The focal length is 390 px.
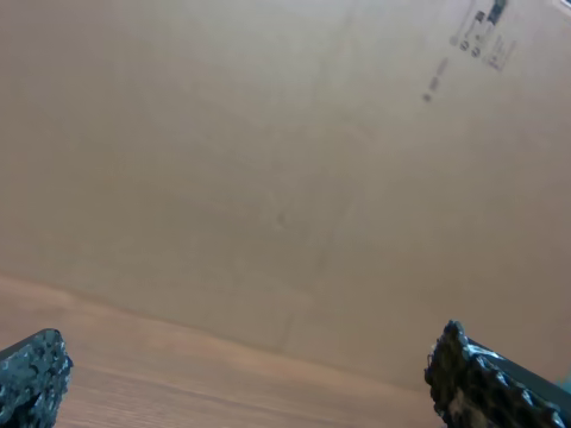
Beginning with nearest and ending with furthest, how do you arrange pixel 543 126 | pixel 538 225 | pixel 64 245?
pixel 64 245 < pixel 543 126 < pixel 538 225

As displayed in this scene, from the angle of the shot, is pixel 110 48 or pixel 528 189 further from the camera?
pixel 528 189

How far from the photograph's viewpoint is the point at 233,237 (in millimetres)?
651

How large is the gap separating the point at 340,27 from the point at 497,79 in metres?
0.30

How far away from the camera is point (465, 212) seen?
2.476 ft

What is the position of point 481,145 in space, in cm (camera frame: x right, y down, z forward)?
(35.5, -12.5, 72.9)

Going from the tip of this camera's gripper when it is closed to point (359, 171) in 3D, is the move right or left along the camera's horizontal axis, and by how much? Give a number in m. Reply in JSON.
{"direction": "right", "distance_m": 0.135}

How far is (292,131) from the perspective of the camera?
24.99 inches

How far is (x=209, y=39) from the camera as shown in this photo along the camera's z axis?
0.57m

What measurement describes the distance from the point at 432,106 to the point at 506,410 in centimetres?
68.3

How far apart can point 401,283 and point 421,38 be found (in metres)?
0.44

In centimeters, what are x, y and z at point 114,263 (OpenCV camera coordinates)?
(-27.8, 8.0, 60.7)

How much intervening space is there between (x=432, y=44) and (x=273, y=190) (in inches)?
14.17

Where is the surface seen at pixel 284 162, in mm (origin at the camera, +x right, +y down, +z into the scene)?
(-2, -86, 644)

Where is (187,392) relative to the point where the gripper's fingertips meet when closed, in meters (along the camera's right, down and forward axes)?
(-0.122, 0.202, 0.403)

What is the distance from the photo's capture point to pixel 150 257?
0.62m

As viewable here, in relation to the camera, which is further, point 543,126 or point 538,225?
point 538,225

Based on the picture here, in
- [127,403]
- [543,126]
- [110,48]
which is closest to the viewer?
[127,403]

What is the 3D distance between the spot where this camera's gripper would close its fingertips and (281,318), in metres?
0.63

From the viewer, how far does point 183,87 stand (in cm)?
57.6

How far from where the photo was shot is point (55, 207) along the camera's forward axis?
56.6cm

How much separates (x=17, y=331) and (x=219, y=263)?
305 millimetres

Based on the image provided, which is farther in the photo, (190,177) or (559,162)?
(559,162)

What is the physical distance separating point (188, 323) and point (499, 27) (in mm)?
736

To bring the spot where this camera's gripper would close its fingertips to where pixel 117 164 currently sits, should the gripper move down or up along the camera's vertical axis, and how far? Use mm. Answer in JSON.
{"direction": "up", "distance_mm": 110}

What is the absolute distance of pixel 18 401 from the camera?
2.91 inches

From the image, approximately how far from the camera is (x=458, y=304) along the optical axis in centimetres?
80.3
